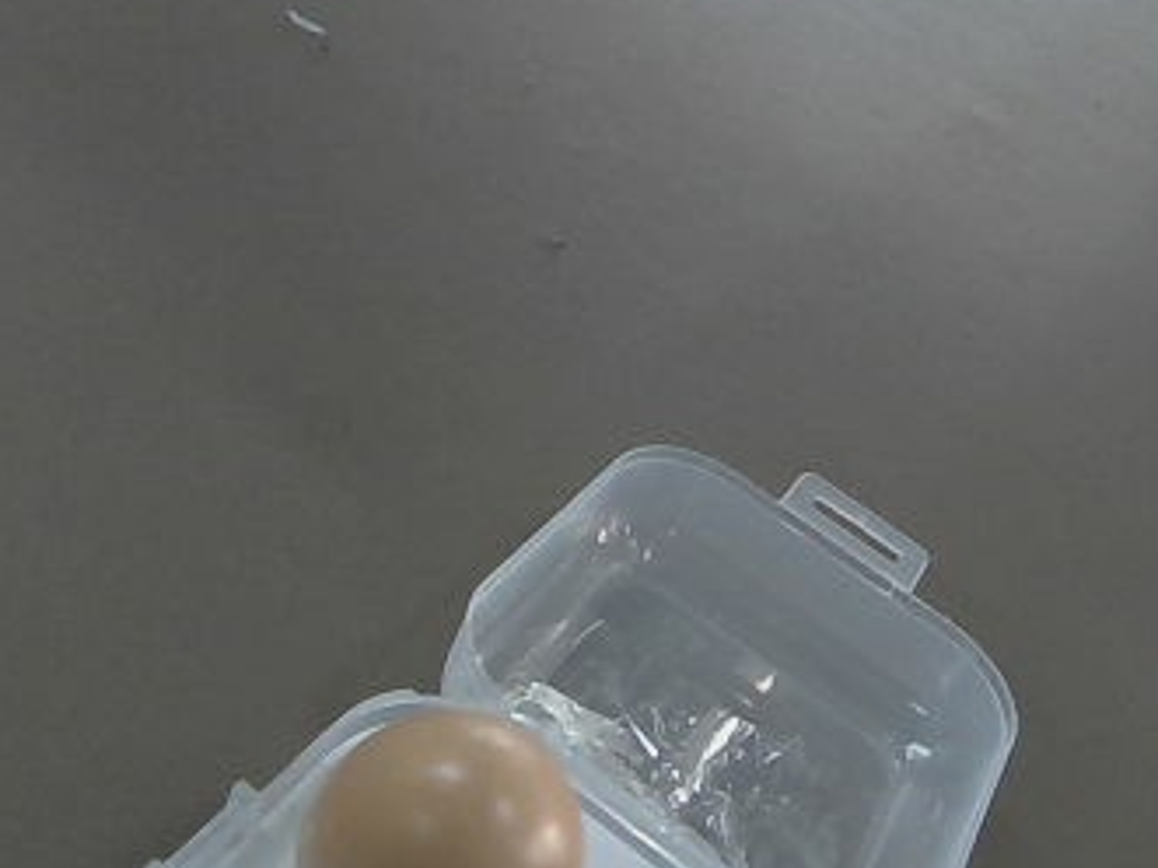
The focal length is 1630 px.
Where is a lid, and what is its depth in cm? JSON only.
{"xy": [736, 670], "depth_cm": 35.3}
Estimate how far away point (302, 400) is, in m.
0.364
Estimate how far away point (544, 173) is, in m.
0.474
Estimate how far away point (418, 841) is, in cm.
22.5
